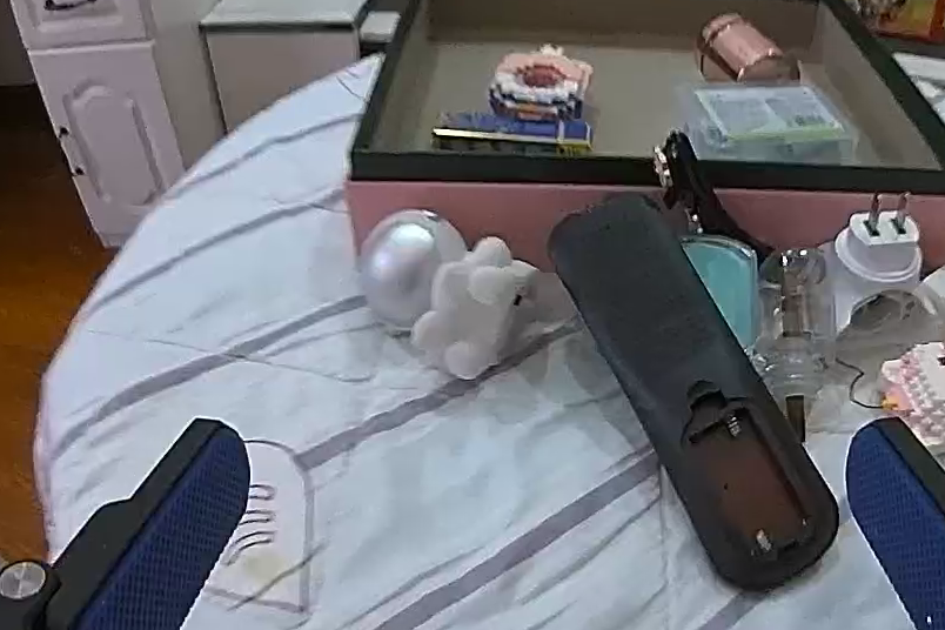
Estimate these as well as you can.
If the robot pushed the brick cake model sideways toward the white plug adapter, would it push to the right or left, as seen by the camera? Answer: right
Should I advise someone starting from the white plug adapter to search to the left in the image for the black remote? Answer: yes
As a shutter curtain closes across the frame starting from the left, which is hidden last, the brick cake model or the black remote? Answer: the black remote
